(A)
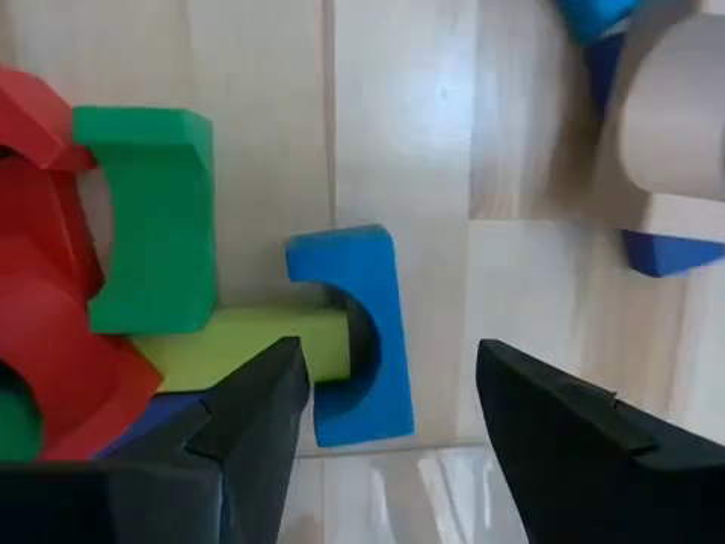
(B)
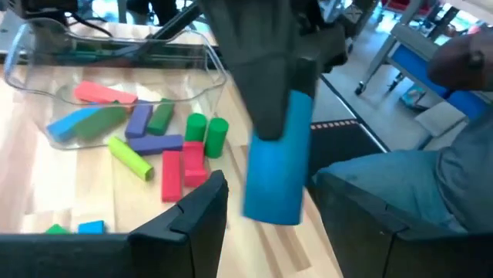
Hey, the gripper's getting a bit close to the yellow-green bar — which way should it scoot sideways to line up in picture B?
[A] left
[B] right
[A] left
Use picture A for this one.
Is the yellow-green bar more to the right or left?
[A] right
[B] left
[B] left
